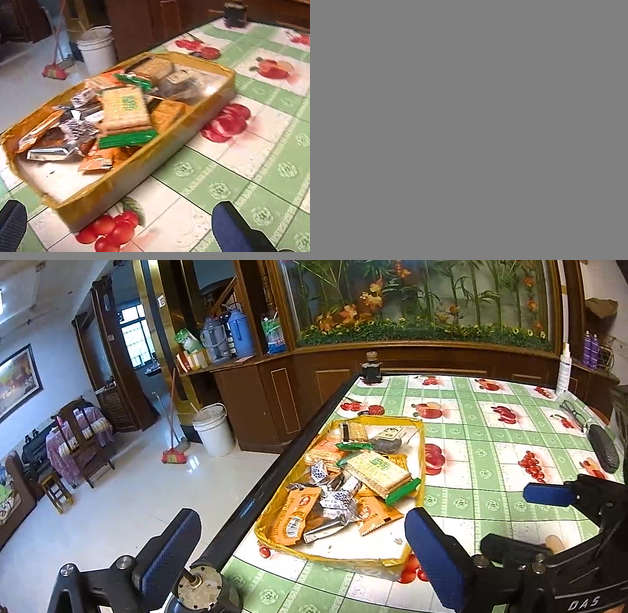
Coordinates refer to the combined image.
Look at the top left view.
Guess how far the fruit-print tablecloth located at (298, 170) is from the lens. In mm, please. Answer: 251 mm.
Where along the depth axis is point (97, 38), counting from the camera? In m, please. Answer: That's 1.933 m.
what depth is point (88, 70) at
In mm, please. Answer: It's about 2085 mm away.
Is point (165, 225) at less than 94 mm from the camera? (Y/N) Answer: N.
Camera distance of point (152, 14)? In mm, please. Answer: 1484 mm from the camera.
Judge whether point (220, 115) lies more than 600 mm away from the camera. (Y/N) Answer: N.
